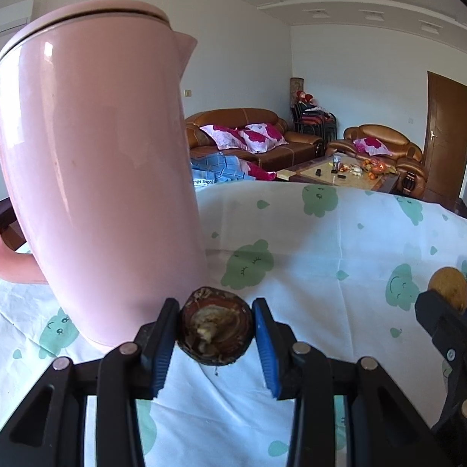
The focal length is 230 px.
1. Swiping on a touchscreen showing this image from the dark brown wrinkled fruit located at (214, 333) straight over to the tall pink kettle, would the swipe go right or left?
Left.
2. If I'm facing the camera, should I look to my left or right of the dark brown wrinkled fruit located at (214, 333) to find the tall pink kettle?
Right.
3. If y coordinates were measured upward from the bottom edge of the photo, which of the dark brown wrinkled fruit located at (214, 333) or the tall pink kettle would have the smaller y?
The dark brown wrinkled fruit.
